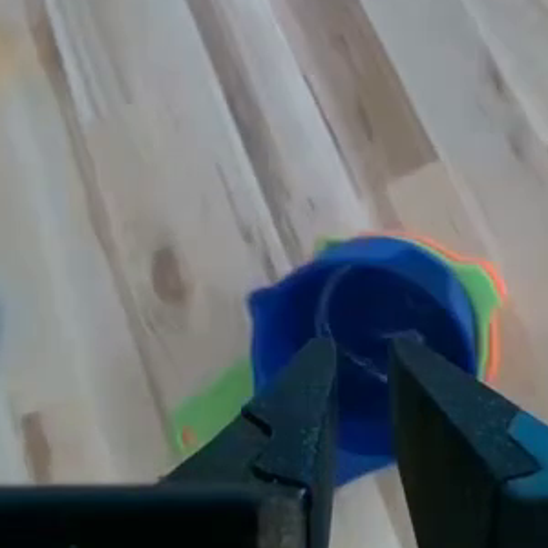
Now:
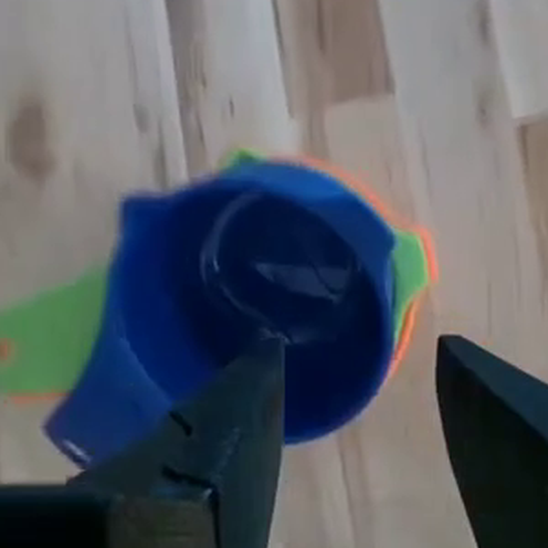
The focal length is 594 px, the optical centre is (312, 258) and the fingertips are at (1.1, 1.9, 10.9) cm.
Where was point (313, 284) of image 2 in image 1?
[408, 324]
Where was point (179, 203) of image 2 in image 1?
[289, 290]
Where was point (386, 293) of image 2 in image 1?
[462, 319]
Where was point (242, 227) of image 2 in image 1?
[341, 296]
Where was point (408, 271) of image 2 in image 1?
[479, 297]
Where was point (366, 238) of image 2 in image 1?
[431, 277]
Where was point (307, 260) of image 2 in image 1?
[396, 309]
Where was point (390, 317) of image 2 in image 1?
[473, 339]
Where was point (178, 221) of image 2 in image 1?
[291, 304]
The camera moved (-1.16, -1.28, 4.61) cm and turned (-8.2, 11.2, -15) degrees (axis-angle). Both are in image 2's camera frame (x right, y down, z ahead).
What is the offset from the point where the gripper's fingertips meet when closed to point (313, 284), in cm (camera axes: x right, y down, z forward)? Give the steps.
Same point in image 1: (408, 324)
Lens distortion: small
Without the rotation = (408, 324) rotated by (8.2, -11.2, 15) degrees = (283, 246)
Parallax in y = 246 - 284 = -38 px
Pixels from centre = 246 - 258 = -12 px
Depth = (focal length * move down - pixels from centre * move ahead) / parallax = (594 * (-1.28) - (-12) * 4.61) / (-38) = (-760.32 - (-55.32)) / (-38) = -705 / (-38) = 18.6 cm
Right of the camera = (x - centre x) * depth / focal length = (313 - 312) * 18.6 / 594 = 0.0 cm
Down from the camera = (y - centre y) * depth / focal length = (284 - 258) * 18.6 / 594 = 0.8 cm
From the fingertips = (right, down, depth) - fingertips = (0.0, 0.8, 18.6) - (1.1, 1.9, 10.9) = (-1.1, -1.1, 7.7) cm
Is that point where the fingertips would close? no
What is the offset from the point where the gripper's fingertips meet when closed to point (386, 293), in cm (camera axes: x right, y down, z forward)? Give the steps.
Same point in image 1: (462, 319)
Lens distortion: small
Without the rotation = (462, 319) rotated by (8.2, -11.2, 15) degrees = (334, 255)
Parallax in x = 334 - 386 = -52 px
Pixels from centre = 334 - 312 = 22 px
Depth = (focal length * move right - pixels from centre * move ahead) / parallax = (594 * (-1.16) - 22 * 4.61) / (-52) = (-689.04 - 101.42) / (-52) = -790.46 / (-52) = 15.2 cm
Right of the camera = (x - centre x) * depth / focal length = (386 - 312) * 15.2 / 594 = 1.9 cm
Down from the camera = (y - centre y) * depth / focal length = (293 - 258) * 15.2 / 594 = 0.9 cm
From the fingertips = (right, down, depth) - fingertips = (1.9, 0.9, 15.2) - (1.1, 1.9, 10.9) = (0.8, -1.0, 4.3) cm
Is that point where the fingertips would close? no
